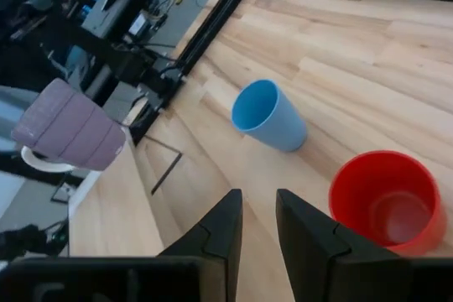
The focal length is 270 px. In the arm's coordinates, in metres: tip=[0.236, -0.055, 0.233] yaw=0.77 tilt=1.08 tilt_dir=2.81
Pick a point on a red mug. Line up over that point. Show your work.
Red mug: pixel (385, 204)
Going straight down, the gripper lands at: (405, 268)
Error right in the image ≈ -0.001 m
Error up in the image ≈ 0.065 m
Image right, in the arm's axes = (cos(yaw), sin(yaw)) = (cos(0.77), sin(0.77)) = (0.718, 0.696)
Image up, in the arm's axes = (-sin(yaw), cos(yaw)) = (-0.696, 0.718)
Move = error right × image right + error up × image up = -0.001 × (0.718, 0.696) + 0.065 × (-0.696, 0.718) = (-0.046, 0.046) m
Goal = tip + move = (0.236, -0.055) + (-0.046, 0.046) = (0.190, -0.009) m
Length of the move = √((-0.046)² + 0.046²) = 0.065 m
Already lined up (within 0.02 m)? 0.065 ≥ 0.02, so no
